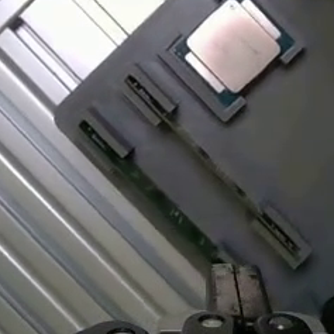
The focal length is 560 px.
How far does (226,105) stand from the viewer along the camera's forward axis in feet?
1.02

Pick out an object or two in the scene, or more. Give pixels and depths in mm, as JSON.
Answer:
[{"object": "grey tray", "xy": [330, 188], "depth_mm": 323}, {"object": "ram", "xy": [168, 196], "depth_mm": 330}]

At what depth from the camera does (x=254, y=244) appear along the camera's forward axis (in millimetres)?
329

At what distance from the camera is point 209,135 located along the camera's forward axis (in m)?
0.32

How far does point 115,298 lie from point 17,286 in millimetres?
60

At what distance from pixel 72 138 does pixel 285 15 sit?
5.68 inches

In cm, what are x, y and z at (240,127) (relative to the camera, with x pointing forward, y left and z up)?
(32.2, -4.3, 2.3)

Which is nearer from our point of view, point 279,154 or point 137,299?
point 279,154

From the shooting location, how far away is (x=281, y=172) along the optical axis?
32.3 centimetres

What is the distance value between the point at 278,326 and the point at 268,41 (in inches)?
8.50

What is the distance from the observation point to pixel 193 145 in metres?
0.32

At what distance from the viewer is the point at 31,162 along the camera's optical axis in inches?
13.40

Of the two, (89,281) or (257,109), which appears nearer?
(257,109)

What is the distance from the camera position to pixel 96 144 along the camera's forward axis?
30.5cm

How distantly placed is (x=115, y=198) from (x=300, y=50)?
0.14 m

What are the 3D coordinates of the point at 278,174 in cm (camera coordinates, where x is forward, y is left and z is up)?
(32.3, -6.5, -0.4)

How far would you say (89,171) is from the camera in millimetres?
337

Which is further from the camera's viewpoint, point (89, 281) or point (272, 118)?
point (89, 281)
